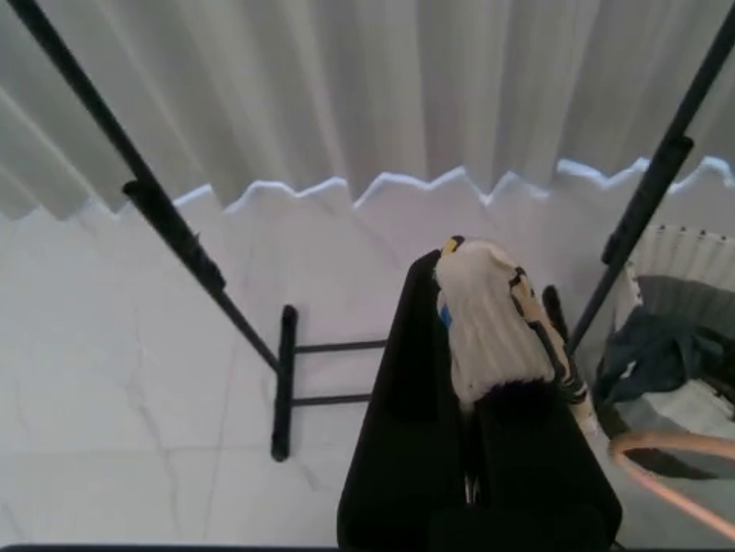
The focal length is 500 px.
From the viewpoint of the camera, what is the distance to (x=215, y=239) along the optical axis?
153.6cm

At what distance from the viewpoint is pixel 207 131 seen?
1.399 metres

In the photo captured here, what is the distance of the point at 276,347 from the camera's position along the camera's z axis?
1.334 m

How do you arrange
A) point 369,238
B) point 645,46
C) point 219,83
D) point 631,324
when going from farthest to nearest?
point 369,238 → point 219,83 → point 645,46 → point 631,324

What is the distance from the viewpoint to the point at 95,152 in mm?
1477

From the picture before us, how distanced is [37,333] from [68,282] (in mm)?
164

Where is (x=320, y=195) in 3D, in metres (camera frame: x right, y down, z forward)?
(-0.142, -0.252, 1.576)

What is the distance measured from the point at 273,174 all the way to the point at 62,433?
0.894 m

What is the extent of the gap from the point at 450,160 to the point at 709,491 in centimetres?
107.1

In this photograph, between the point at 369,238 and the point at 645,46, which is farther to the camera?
the point at 369,238

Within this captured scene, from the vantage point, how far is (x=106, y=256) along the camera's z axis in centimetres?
154.3

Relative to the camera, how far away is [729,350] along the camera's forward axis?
1017mm

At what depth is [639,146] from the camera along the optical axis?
1.383 metres

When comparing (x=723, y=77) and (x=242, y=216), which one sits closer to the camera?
(x=723, y=77)

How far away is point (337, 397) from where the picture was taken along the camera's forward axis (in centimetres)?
123.4

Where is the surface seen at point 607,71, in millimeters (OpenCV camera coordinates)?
(589, -502, 1165)

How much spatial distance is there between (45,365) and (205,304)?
443 mm

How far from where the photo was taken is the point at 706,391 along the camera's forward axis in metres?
0.706

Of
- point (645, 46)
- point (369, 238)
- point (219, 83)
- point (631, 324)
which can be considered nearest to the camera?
point (631, 324)

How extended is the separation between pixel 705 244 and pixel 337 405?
874 millimetres

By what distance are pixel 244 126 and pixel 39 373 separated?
0.860 m

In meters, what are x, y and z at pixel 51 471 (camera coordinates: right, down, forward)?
(-0.752, 0.468, 1.227)

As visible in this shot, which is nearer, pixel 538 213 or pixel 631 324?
pixel 631 324
